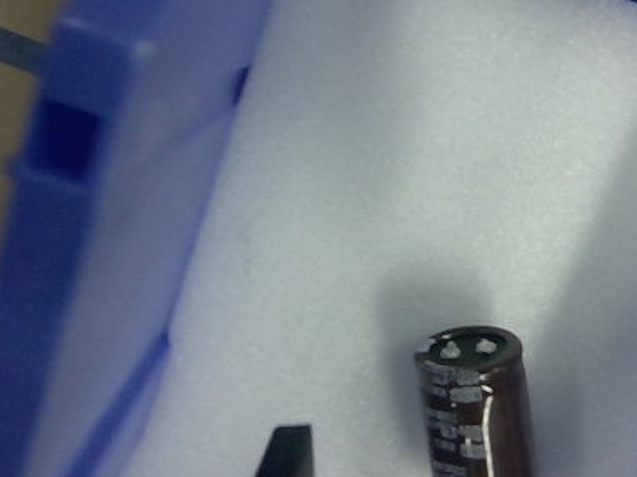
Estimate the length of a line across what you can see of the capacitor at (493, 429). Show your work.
Real size ≈ 3.0 cm
Opposite edges: (429, 438), (530, 425)
Size in the image = √((530 − 429)² + (438 − 425)²) = 102 px
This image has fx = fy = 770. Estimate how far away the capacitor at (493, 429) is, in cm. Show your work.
Distance = focal length × real size / size in the image = 770 × 3.0 / 102 = 22.6 cm
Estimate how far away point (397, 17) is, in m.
0.22
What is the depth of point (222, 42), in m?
0.17
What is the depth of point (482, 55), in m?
0.23
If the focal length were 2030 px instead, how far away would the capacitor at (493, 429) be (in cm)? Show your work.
Distance = focal length × real size / size in the image = 2030 × 3.0 / 102 = 59.7 cm
